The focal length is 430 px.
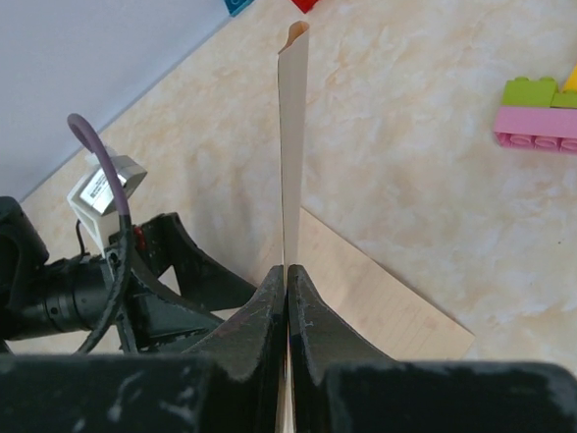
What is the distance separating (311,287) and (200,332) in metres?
0.22

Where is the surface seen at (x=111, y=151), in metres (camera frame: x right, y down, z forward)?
(-0.136, -0.050, 0.330)

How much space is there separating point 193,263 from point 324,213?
132mm

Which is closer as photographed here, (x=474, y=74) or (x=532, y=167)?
(x=532, y=167)

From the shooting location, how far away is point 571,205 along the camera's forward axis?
279 mm

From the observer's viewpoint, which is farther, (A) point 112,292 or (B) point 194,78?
(B) point 194,78

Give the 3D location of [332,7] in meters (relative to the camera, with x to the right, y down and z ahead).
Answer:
(0.047, -0.223, 0.448)

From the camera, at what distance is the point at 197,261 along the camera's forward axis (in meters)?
0.40

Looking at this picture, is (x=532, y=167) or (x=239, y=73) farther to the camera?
(x=239, y=73)

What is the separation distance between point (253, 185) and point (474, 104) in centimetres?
23.2

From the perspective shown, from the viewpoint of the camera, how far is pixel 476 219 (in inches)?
12.40

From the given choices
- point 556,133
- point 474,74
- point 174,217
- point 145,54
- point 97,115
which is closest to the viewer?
point 556,133

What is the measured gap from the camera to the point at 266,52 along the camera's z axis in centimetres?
49.6

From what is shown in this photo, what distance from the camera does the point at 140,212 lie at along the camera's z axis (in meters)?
0.57

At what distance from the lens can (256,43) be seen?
50.8 cm

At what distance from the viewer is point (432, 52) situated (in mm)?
366

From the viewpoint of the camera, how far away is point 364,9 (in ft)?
1.38

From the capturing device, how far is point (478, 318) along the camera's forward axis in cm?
30.0

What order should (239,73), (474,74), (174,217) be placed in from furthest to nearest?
1. (239,73)
2. (174,217)
3. (474,74)

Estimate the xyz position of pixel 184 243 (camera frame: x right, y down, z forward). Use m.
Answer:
(-0.097, 0.026, 0.403)

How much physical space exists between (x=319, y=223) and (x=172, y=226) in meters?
0.14

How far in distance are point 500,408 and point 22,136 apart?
0.83 metres

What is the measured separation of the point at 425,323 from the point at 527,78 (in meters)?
0.20
